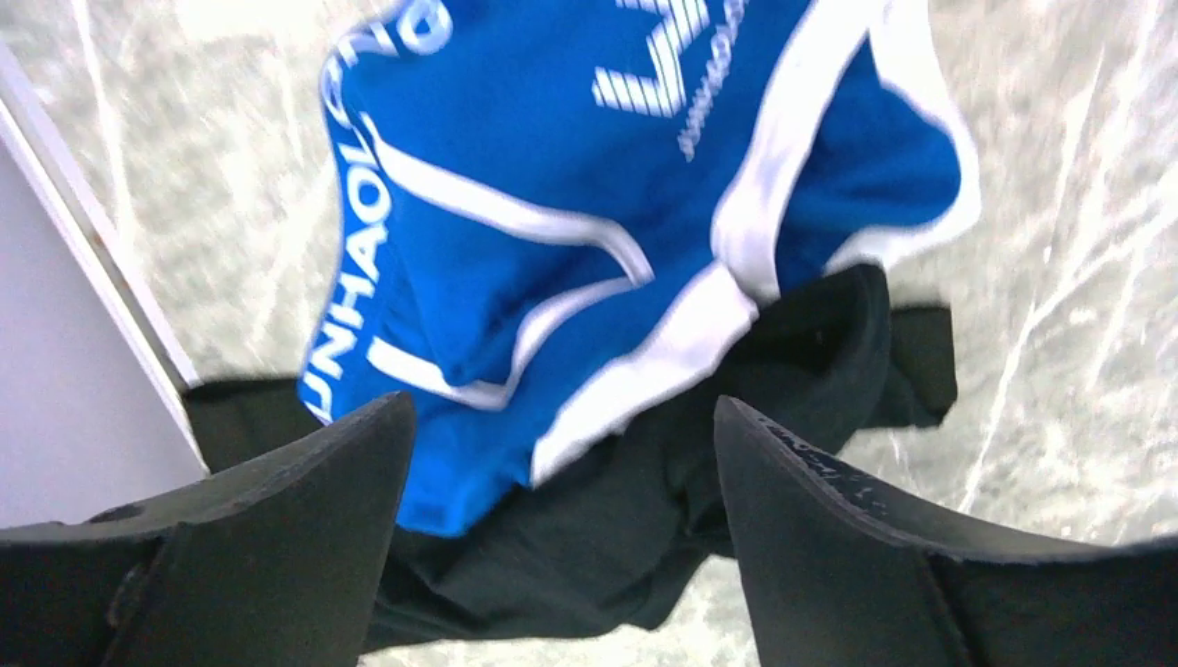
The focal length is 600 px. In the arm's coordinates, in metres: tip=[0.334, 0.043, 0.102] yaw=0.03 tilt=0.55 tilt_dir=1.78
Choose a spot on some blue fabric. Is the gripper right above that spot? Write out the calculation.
Blue fabric: at (479, 104)
Going straight down, the gripper lands at: (579, 359)
Offset right in the picture: about -0.032 m
Offset up in the picture: about 0.071 m
Picture right, in the arm's axes = (cos(yaw), sin(yaw)) = (cos(0.03), sin(0.03)) = (1.000, 0.030)
Picture up, in the arm's axes = (-sin(yaw), cos(yaw)) = (-0.030, 1.000)
Move = offset right * picture right + offset up * picture up = -0.032 * (1.000, 0.030) + 0.071 * (-0.030, 1.000) = (-0.034, 0.070) m
Goal = tip + move = (0.334, 0.043) + (-0.034, 0.070) = (0.300, 0.113) m
Length of the move = sqrt((-0.034)^2 + 0.070^2) = 0.078 m
Lined up (within 0.02 m)? 0.078 >= 0.02, so no
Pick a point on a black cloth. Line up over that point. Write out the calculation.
Black cloth: at (574, 563)
Going straight down, the gripper lands at: (579, 359)
Offset right in the picture: about -0.004 m
Offset up in the picture: about -0.092 m
Picture right, in the arm's axes = (cos(yaw), sin(yaw)) = (cos(0.03), sin(0.03)) = (1.000, 0.030)
Picture up, in the arm's axes = (-sin(yaw), cos(yaw)) = (-0.030, 1.000)
Move = offset right * picture right + offset up * picture up = -0.004 * (1.000, 0.030) + (-0.092) * (-0.030, 1.000) = (-0.001, -0.092) m
Goal = tip + move = (0.334, 0.043) + (-0.001, -0.092) = (0.333, -0.049) m
Length of the move = sqrt((-0.001)^2 + (-0.092)^2) = 0.092 m
Lined up already (within 0.02 m)? 0.092 >= 0.02, so no
